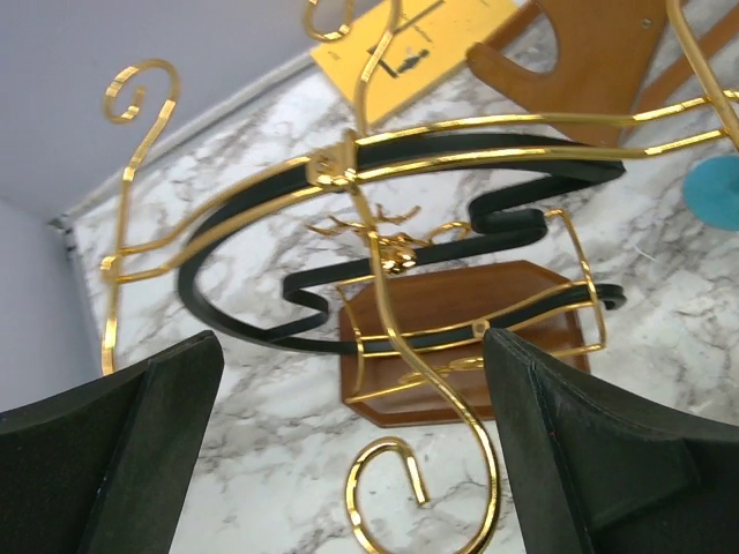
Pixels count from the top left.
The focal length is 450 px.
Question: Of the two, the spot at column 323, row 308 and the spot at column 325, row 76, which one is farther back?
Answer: The spot at column 325, row 76

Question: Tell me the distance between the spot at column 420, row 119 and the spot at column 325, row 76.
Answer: 5.8 inches

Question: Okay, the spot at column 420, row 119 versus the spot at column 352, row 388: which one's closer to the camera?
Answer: The spot at column 352, row 388

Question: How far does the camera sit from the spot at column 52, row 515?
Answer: 2.8 inches

